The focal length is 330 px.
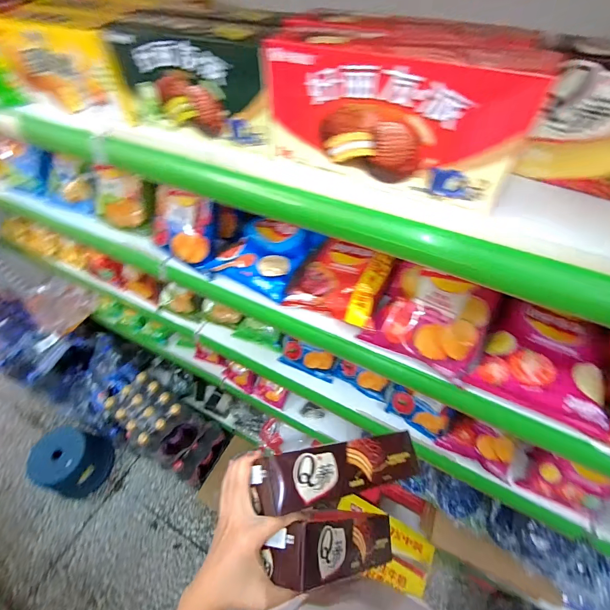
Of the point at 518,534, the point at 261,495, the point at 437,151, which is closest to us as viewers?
the point at 437,151

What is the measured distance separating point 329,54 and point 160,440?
109.7 cm

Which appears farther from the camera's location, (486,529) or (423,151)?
(486,529)

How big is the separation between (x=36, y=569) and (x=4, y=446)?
61.4cm

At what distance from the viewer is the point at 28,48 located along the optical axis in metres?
0.449

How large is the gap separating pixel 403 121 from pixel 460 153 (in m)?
0.058

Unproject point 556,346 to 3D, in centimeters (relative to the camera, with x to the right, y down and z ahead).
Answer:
(33.8, 5.8, 45.2)

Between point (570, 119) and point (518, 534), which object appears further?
point (518, 534)

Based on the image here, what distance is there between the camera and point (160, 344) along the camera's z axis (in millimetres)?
1172

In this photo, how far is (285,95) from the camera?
34.1 centimetres

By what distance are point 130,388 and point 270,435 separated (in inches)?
20.91

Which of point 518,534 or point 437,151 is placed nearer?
point 437,151

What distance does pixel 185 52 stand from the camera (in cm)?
36.3

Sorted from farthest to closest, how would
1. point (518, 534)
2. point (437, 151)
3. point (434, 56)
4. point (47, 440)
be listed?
point (47, 440) > point (518, 534) > point (437, 151) > point (434, 56)

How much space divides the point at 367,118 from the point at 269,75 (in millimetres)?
113

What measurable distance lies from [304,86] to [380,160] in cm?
10.1

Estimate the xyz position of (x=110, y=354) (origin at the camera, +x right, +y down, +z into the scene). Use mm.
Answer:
(-753, 195, 1222)

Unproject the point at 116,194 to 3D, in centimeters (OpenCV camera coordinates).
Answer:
(-38.3, -22.2, 65.8)

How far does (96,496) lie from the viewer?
4.301 feet

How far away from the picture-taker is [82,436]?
50.22 inches

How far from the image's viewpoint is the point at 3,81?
0.512 meters

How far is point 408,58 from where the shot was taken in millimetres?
274

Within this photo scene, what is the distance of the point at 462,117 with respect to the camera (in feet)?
0.917
